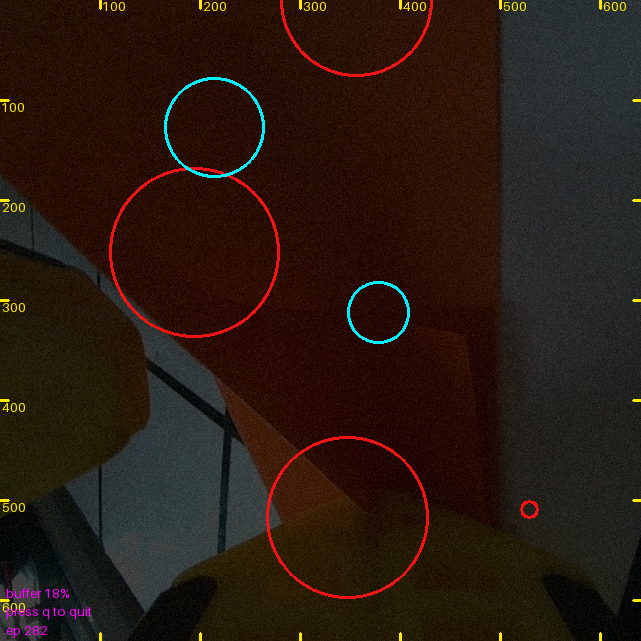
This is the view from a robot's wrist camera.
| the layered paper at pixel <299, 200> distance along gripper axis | 3.0 centimeters. |
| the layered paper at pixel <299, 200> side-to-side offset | Left 1.4 centimeters. |
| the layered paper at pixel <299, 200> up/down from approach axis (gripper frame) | Up 4.9 centimeters. |
